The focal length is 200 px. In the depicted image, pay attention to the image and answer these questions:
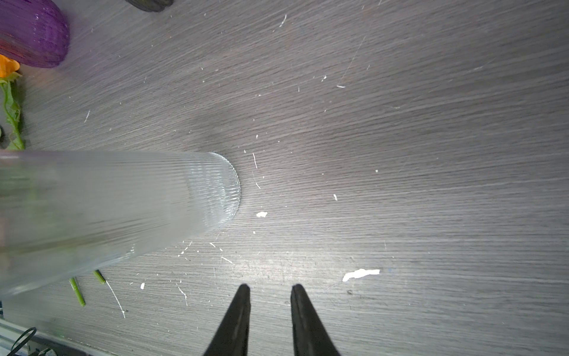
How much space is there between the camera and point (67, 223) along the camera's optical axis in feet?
0.336

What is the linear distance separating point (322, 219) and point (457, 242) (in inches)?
4.29

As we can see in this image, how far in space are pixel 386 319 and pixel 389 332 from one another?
11 millimetres

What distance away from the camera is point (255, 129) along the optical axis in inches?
8.78

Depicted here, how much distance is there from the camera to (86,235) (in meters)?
0.110

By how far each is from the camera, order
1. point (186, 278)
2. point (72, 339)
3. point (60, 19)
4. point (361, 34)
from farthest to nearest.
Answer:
point (72, 339), point (60, 19), point (186, 278), point (361, 34)

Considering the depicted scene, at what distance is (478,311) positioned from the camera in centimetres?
15.9

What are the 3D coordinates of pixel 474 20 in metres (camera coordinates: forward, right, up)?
(0.150, 0.149, 0.112)

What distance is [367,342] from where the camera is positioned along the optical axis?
19.1 centimetres

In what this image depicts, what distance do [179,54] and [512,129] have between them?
33.8 cm

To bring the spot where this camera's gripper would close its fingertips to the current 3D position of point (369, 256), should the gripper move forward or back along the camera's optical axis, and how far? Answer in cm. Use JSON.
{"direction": "forward", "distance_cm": 9.1}

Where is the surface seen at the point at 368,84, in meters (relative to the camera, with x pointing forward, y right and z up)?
(0.179, 0.082, 0.079)

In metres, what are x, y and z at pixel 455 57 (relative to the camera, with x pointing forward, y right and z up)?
(0.156, 0.139, 0.088)

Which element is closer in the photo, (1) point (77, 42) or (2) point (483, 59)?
(2) point (483, 59)

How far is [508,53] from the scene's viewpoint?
14.5cm

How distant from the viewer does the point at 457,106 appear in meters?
0.157

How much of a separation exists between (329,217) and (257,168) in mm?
92

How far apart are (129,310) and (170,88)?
332 mm

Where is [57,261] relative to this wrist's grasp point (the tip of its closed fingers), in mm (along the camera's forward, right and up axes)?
(6, -113, 11)

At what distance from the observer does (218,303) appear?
0.839 feet

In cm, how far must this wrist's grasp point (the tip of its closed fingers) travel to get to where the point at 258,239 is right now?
13.7

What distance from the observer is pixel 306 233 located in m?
0.208

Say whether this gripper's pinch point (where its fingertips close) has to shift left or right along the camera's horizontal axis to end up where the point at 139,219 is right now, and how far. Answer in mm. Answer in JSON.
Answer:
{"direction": "left", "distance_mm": 95}

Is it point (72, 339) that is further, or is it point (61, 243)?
point (72, 339)

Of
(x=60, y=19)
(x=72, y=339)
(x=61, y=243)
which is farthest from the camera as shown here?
(x=72, y=339)

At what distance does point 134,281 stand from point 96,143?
22.1 cm

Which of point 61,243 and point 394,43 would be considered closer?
point 61,243
